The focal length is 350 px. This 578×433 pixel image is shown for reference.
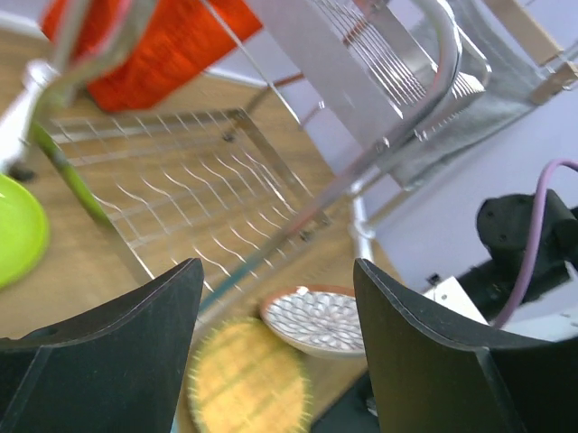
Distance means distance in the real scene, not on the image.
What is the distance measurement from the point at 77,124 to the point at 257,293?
36.1cm

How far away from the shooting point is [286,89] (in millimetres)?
1036

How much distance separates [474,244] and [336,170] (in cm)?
39.3

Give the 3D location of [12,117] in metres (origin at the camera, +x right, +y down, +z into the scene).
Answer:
(-0.341, -0.126, 0.427)

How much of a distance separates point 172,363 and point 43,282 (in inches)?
13.58

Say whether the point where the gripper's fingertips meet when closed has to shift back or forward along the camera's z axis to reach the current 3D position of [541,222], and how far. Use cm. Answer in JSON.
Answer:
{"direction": "forward", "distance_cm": 13.7}

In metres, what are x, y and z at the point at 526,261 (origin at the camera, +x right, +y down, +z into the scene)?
(0.196, 0.034, 0.292)

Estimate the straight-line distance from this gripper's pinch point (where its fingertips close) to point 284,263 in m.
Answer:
0.477

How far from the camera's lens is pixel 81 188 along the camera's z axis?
1.275 ft

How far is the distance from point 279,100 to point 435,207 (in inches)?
19.68

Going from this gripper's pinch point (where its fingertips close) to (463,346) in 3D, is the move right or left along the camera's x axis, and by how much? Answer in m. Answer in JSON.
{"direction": "right", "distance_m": 0.033}

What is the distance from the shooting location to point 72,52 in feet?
1.540

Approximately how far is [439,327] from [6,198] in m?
0.460

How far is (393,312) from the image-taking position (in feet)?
0.290

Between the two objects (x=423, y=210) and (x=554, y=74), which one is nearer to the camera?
(x=554, y=74)

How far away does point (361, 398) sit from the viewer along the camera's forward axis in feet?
1.859

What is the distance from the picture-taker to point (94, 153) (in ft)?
1.625

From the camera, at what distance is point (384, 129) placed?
203mm

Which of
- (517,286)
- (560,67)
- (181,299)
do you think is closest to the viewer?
(181,299)

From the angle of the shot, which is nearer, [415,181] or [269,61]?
[415,181]

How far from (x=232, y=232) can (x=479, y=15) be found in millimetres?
507

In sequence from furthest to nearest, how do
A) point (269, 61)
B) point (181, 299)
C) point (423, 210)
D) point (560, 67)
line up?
1. point (269, 61)
2. point (423, 210)
3. point (560, 67)
4. point (181, 299)

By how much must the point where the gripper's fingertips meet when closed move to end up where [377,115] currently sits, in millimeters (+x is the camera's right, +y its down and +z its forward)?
(56, -79, 54)

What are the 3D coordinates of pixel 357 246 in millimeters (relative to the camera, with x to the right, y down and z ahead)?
(149, 58, 801)

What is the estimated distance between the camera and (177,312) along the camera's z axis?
11.5 centimetres

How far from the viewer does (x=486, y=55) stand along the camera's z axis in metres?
0.512

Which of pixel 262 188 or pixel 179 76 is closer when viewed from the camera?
pixel 179 76
